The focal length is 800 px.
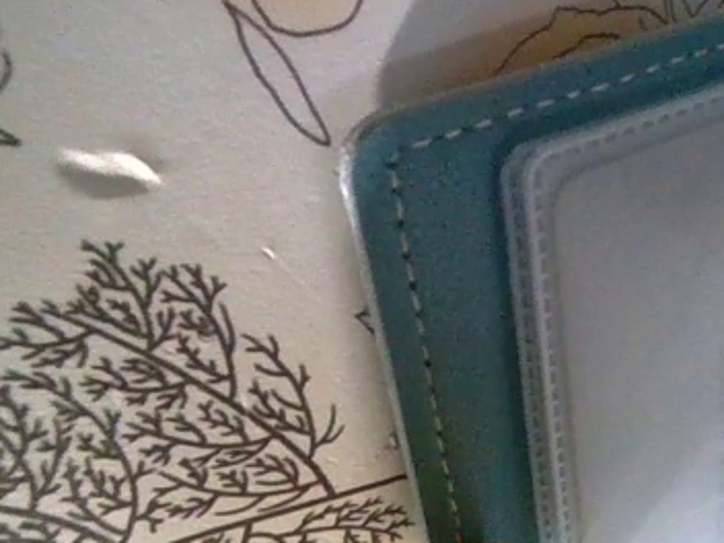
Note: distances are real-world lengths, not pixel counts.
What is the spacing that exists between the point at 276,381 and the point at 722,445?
0.061 m

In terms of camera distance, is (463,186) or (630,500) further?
(630,500)

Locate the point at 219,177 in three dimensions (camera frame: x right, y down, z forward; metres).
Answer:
(-0.011, -0.007, 0.065)

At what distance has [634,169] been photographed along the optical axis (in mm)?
76

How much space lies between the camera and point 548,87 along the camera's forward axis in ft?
0.235

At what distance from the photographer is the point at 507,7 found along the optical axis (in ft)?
0.233

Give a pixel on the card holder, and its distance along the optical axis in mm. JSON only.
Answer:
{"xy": [437, 315], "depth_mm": 75}

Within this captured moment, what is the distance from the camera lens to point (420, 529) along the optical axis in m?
0.089

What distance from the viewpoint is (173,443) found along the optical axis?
0.072 m

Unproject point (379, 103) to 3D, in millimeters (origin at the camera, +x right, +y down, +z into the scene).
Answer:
(2, -14, 69)

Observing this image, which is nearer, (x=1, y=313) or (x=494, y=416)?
(x=1, y=313)

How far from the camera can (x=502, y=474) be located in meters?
0.085

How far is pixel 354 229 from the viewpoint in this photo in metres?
0.071

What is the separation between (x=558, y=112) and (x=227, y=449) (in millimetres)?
43

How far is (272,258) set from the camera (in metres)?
0.070

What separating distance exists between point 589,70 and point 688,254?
0.024 metres

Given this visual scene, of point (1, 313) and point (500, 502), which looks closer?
point (1, 313)
